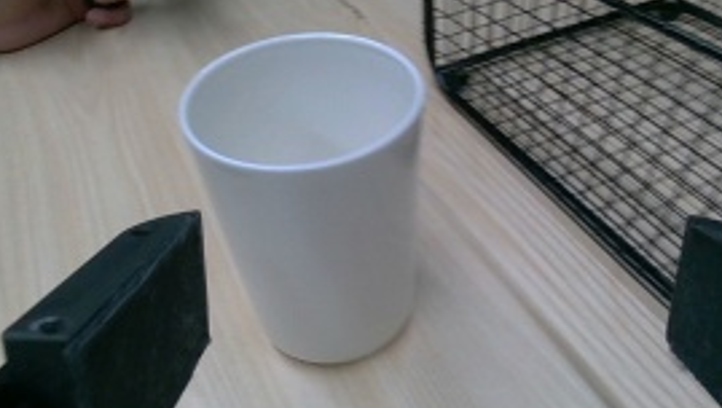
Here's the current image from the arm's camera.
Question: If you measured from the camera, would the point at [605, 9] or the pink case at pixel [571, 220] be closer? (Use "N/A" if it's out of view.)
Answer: N/A

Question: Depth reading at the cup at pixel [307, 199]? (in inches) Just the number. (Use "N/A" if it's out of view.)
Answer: 6.2

